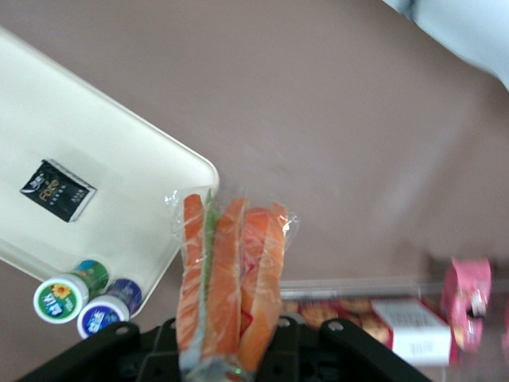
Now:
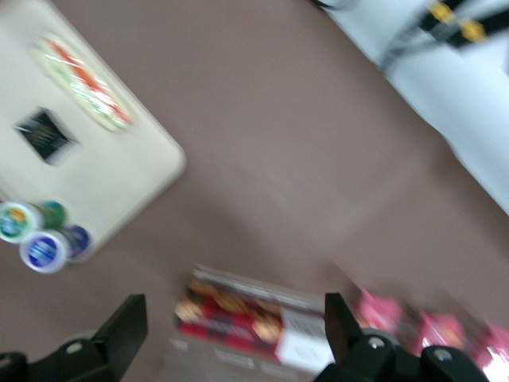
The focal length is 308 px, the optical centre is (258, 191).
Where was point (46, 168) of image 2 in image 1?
[69, 225]
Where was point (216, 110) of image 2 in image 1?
[238, 108]
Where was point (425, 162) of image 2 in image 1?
[475, 105]
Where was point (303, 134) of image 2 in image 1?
[340, 109]
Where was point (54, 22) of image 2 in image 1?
[26, 57]
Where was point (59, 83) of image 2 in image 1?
[53, 126]
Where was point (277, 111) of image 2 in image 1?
[305, 91]
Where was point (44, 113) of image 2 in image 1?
[50, 166]
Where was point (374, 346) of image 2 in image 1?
on the gripper
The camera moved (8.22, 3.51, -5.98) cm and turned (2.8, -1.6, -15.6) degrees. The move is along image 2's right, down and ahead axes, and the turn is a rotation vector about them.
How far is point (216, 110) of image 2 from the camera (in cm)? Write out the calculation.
In image 1: (238, 108)
Lens distortion: small
Without the rotation = (238, 108) rotated by (-2.8, 1.6, 15.6) degrees = (267, 123)
Parallax in x = 267 - 216 = 51 px
Pixels from centre = 267 - 258 = 9 px
Depth = (focal length * move right - pixels from centre * move ahead) / parallax = (308 * 8.22 - 9 * (-5.98)) / 51 = (2531.76 - (-53.82)) / 51 = 2585.58 / 51 = 50.7 cm
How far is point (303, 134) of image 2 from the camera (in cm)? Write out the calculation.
In image 1: (340, 109)
Lens distortion: small
Without the rotation = (340, 109) rotated by (-2.8, 1.6, 15.6) degrees = (365, 150)
Parallax in x = 365 - 303 = 62 px
Pixels from centre = 365 - 258 = 107 px
Depth = (focal length * move right - pixels from centre * move ahead) / parallax = (308 * 8.22 - 107 * (-5.98)) / 62 = (2531.76 - (-639.86)) / 62 = 3171.62 / 62 = 51.2 cm
